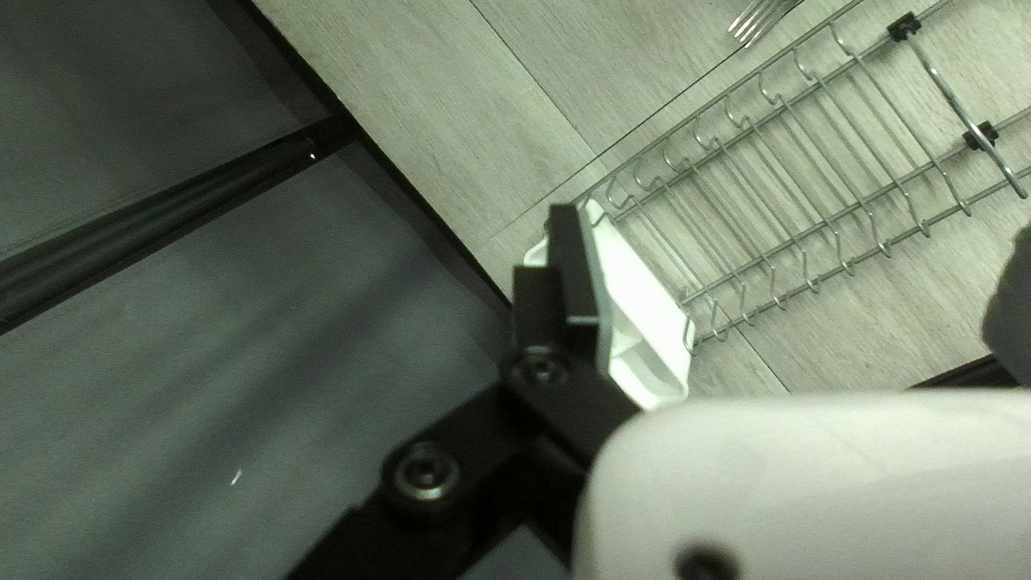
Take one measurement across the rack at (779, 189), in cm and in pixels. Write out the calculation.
True span ~ 16.5 cm
Edge pixels: (812, 27), (946, 217)
Apparent span = sqrt((946 - 812)**2 + (217 - 27)**2) = 232 px
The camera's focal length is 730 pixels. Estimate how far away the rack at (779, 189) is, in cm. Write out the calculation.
Distance from the camera = focal length * true span / apparent span = 730 * 16.5 / 232 = 51.9 cm
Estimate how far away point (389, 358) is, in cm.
60.8
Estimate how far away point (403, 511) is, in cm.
9.2
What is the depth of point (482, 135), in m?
0.622
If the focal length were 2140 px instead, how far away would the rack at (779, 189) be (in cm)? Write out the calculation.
Distance from the camera = focal length * true span / apparent span = 2140 * 16.5 / 232 = 152.2 cm
